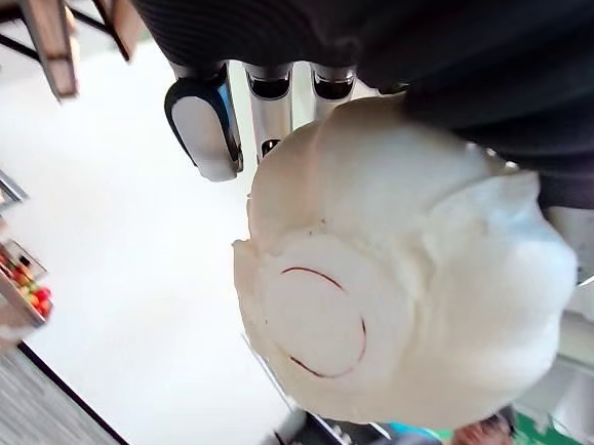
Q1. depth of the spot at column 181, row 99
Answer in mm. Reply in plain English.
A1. The spot at column 181, row 99 sits 95 mm from the camera.

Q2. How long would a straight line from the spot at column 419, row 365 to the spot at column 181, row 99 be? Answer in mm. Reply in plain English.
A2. The spot at column 181, row 99 lies at a distance from the spot at column 419, row 365 of about 98 mm.

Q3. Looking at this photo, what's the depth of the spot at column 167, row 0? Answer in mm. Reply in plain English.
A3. The distance between the lens and the spot at column 167, row 0 is 67 mm.

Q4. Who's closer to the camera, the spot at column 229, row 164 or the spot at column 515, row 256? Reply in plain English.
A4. Looking at the spot at column 229, row 164 and the spot at column 515, row 256, what sits nearer the lens is the spot at column 515, row 256.

